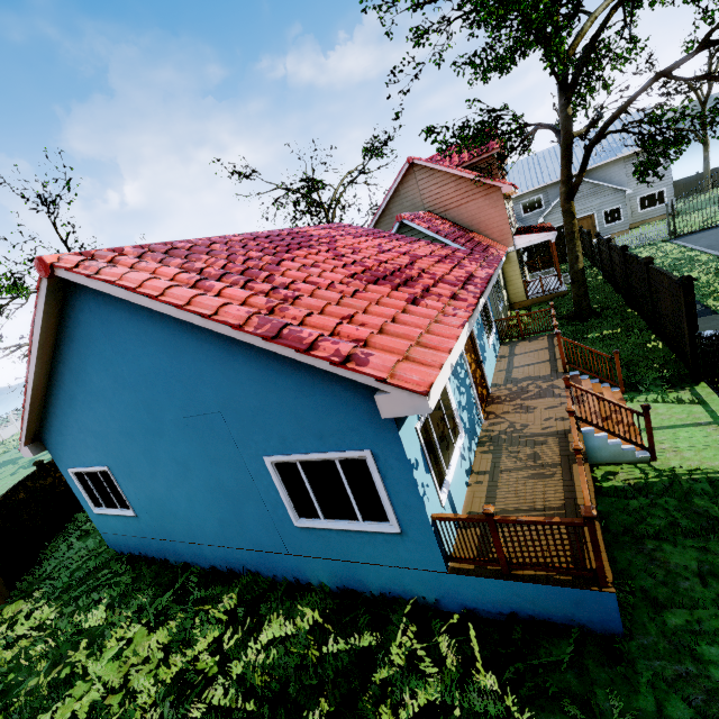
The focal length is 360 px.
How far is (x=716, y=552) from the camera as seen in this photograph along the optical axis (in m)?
4.96

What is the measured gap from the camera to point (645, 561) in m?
5.16

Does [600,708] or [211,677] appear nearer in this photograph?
[600,708]

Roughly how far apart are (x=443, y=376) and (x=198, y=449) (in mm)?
4715

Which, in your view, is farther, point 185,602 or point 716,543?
point 185,602

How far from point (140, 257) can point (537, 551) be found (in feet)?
26.5

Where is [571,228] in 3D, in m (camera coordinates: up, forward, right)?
(5.11, 14.02, 8.26)

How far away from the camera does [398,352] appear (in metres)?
4.58

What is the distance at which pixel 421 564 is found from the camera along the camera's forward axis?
5.32 meters

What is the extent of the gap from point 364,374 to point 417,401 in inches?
26.2

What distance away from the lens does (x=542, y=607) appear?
4699 mm

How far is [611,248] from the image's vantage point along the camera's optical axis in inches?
633

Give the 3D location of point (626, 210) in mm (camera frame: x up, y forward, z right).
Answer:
(12409, 29969, 22242)

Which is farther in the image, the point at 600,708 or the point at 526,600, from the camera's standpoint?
the point at 526,600

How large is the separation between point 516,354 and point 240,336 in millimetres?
9902

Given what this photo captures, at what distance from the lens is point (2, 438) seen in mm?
44250

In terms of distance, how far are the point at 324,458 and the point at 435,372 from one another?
2268 mm

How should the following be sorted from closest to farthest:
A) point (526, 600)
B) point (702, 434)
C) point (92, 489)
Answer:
point (526, 600) < point (702, 434) < point (92, 489)

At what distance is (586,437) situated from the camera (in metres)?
7.12

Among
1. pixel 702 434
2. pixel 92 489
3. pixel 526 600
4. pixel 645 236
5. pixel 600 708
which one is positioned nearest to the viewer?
pixel 600 708

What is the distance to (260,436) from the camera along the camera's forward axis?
5.73 meters

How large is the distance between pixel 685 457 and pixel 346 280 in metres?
7.15

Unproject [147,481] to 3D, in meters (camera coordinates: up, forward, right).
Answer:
(-2.65, 7.81, -4.60)
